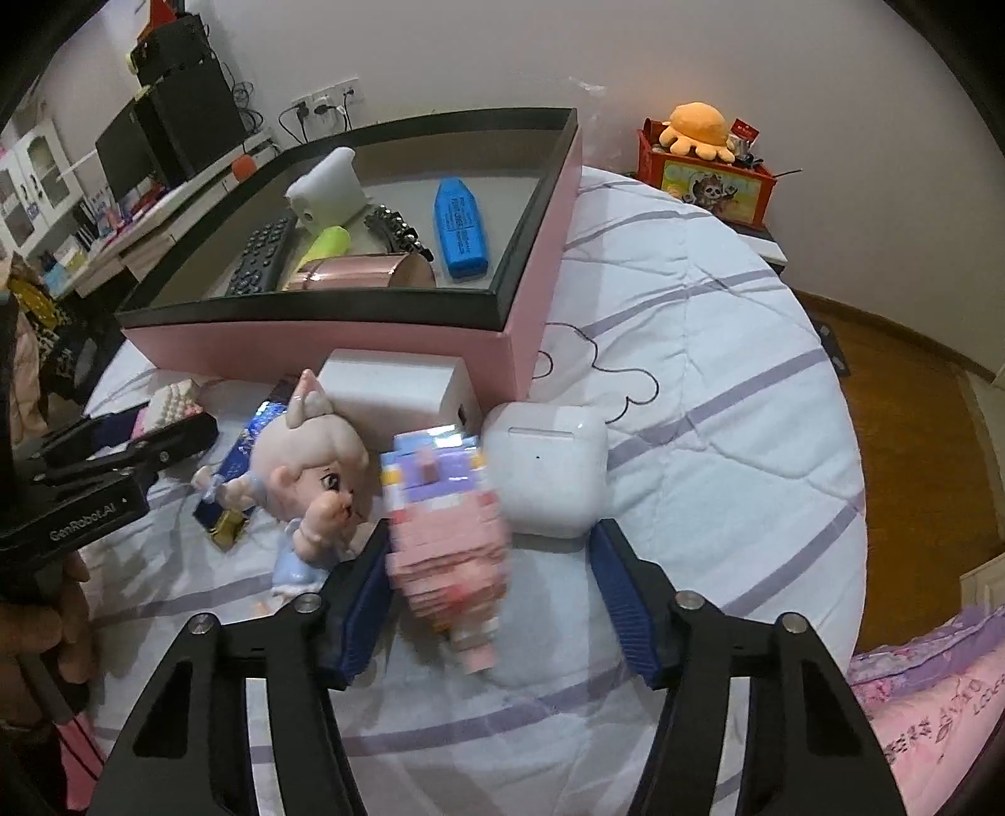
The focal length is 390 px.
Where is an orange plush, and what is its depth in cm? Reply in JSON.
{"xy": [698, 131], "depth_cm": 58.8}
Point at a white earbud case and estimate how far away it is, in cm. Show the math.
Position in the image: (546, 471)
Edge pixels: (545, 403), (545, 537)
Apparent size = 537 - 403 = 134 px
Actual size ≈ 4.3 cm
Distance from the camera = focal length · actual size / apparent size = 390 · 4.3 / 134 = 12.5 cm
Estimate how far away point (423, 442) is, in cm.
9.5
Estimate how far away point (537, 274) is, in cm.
13.7
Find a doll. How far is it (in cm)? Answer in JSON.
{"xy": [313, 476], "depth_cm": 10.0}
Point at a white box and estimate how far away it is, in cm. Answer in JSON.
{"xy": [395, 383], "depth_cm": 11.5}
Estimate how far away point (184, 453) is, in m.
0.139
